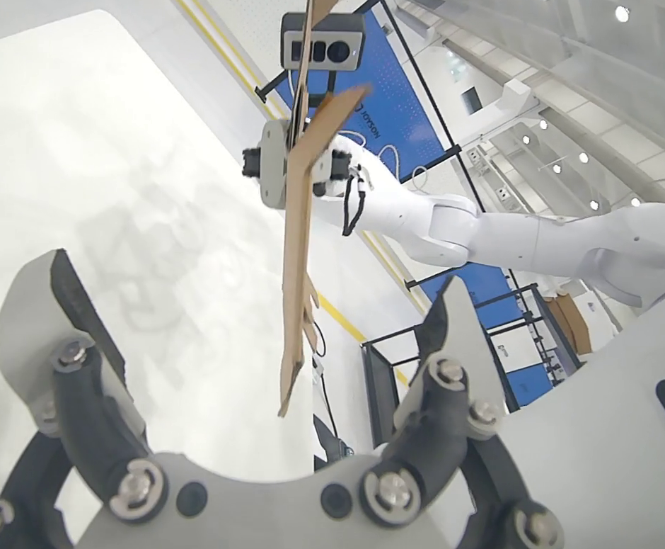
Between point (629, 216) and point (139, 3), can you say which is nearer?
point (629, 216)

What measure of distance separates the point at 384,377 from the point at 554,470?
1.942 meters

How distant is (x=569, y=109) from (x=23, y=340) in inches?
239.48

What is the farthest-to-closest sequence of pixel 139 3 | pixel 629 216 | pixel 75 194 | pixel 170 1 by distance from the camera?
1. pixel 170 1
2. pixel 139 3
3. pixel 629 216
4. pixel 75 194

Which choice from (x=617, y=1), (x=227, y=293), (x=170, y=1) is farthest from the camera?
(x=617, y=1)

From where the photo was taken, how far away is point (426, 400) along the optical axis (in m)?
0.086

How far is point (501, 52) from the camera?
5347 millimetres

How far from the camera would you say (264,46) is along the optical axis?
2.496m

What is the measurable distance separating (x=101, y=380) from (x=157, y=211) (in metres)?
0.372

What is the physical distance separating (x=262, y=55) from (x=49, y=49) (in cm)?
269.2

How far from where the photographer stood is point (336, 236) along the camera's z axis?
9.694 ft

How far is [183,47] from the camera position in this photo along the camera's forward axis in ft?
6.428

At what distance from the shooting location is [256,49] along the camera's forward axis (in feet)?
8.232

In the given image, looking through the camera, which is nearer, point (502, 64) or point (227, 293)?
point (227, 293)

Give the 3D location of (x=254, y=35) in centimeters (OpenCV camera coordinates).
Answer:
(-57.9, -184.0, 244.0)

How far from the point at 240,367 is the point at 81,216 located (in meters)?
0.253

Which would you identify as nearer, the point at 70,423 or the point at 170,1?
the point at 70,423

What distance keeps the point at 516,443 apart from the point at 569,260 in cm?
27.7

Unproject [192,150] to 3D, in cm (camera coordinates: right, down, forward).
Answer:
(-22.1, -19.9, 50.7)

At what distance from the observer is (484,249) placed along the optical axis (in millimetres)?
581

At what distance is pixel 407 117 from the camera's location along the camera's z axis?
9.491 feet

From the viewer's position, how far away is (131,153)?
1.237 feet

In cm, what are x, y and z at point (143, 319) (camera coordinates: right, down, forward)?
(-18.5, 4.5, 31.0)
